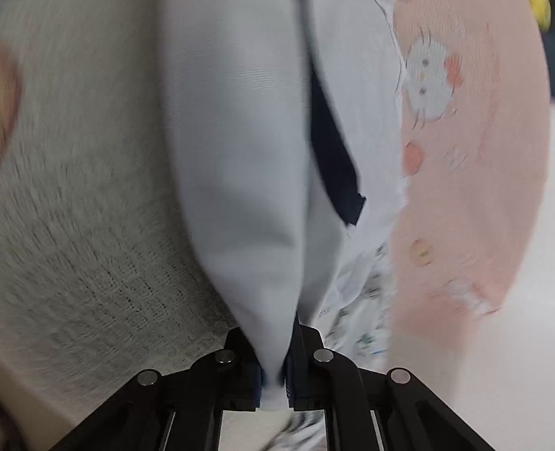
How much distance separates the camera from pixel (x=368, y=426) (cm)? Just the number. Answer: 4.5
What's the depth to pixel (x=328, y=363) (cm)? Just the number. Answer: 7.5
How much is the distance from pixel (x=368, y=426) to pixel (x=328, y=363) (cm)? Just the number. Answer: 3.1
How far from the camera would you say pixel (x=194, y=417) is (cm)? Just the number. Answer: 5.0
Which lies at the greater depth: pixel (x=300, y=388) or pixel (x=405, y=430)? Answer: pixel (x=300, y=388)
